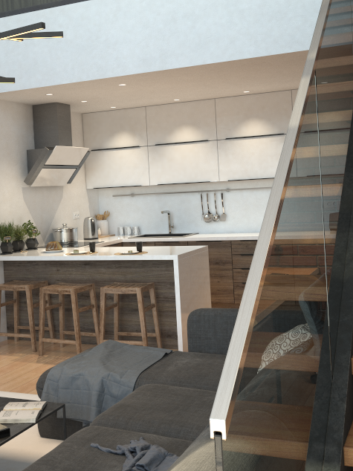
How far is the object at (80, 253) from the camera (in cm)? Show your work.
Endpoints: (65, 254), (96, 253)
True size ~ 27.9 cm
Size in the image = sqrt((96 - 65)**2 + (254 - 253)**2) = 31 px
Focal length ~ 660 px
Distance = focal length * true size / size in the image = 660 * 27.9 / 31 = 594.0 cm
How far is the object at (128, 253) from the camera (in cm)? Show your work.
Endpoints: (114, 254), (145, 253)
True size ~ 28.0 cm
Size in the image = sqrt((145 - 114)**2 + (254 - 253)**2) = 31 px
Distance = focal length * true size / size in the image = 660 * 28.0 / 31 = 596.1 cm
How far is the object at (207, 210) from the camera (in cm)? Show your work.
Endpoints: (213, 191), (213, 221)
True size ~ 34.6 cm
Size in the image = 221 - 191 = 30 px
Distance = focal length * true size / size in the image = 660 * 34.6 / 30 = 761.2 cm
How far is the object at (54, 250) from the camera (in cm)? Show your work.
Endpoints: (40, 251), (64, 251)
True size ~ 23.2 cm
Size in the image = 64 - 40 = 24 px
Distance = focal length * true size / size in the image = 660 * 23.2 / 24 = 638.0 cm
